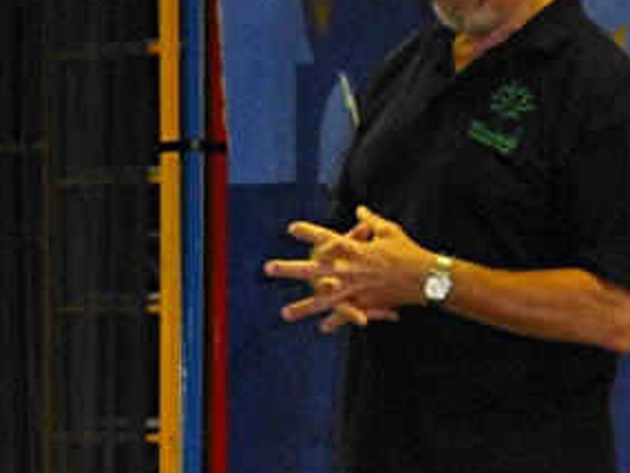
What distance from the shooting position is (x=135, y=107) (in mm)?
10600

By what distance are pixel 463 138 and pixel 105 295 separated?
6148 mm

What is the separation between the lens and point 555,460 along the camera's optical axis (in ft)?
14.5

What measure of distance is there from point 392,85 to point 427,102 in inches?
9.2

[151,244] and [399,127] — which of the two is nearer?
[399,127]

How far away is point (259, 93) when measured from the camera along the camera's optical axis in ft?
35.0

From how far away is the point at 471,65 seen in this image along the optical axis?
179 inches

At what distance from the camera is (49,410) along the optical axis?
423 inches

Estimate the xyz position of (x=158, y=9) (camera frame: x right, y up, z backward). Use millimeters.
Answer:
(-418, 604, -10724)

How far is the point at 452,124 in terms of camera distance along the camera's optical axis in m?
4.54

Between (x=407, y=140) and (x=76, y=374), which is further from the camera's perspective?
(x=76, y=374)

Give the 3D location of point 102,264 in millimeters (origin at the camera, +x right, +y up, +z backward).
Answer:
(-561, -73, -10628)

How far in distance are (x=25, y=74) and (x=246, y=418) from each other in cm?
113

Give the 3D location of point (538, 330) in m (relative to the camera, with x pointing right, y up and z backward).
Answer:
(0.24, -0.10, -4.38)

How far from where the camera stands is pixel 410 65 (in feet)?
15.6

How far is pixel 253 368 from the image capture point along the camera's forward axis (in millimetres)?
10748

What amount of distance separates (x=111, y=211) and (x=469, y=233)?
6148 mm

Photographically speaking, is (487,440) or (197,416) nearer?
(487,440)

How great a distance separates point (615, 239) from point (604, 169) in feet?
0.26

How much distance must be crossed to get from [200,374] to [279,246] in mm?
400

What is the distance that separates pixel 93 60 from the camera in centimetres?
1065
